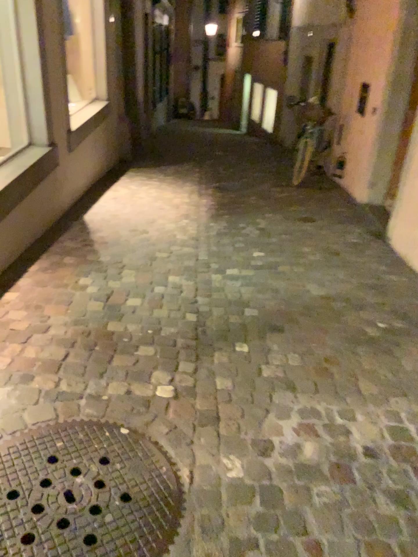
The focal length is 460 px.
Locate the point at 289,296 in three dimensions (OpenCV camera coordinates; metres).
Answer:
(0.52, 0.15, 2.99)

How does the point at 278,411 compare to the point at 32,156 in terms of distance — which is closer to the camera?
the point at 278,411

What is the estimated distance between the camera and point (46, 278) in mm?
2873

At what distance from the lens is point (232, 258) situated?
3.59m

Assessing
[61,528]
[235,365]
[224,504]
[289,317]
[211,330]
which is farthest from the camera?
[289,317]

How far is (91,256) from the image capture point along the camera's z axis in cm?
331

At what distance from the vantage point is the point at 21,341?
2.20 metres

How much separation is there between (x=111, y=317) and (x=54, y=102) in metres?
2.08

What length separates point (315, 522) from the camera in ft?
4.73

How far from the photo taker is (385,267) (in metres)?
3.55

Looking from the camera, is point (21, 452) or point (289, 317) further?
point (289, 317)

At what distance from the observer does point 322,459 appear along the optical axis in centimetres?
169

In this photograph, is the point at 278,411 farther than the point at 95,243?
No

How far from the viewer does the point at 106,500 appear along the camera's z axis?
1.45m

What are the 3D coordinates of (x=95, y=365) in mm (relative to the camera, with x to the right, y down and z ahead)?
(-509, 422, 2102)

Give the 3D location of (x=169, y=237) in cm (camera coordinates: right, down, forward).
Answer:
(-33, -30, 397)

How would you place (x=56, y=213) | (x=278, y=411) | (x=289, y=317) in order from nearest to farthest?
(x=278, y=411) → (x=289, y=317) → (x=56, y=213)

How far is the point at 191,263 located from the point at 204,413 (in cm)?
168

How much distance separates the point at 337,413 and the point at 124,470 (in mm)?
900

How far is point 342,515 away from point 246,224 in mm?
3307

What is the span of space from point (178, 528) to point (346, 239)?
3.32 meters

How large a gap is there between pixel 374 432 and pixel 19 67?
3.46 m

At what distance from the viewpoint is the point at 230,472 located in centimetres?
160
